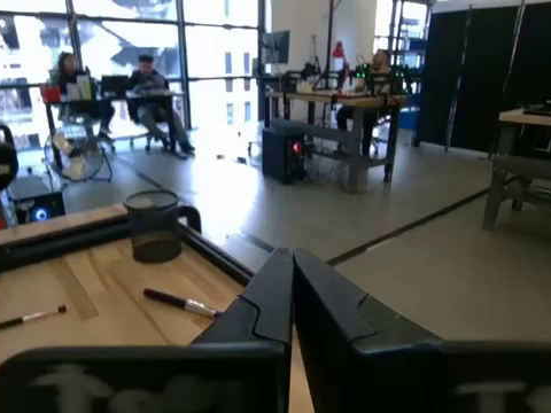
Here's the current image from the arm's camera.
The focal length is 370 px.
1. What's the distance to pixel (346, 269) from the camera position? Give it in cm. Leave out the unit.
217
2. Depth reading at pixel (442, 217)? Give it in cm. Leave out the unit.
288
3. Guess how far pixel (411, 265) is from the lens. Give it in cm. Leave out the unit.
222
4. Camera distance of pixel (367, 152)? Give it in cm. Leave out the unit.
355
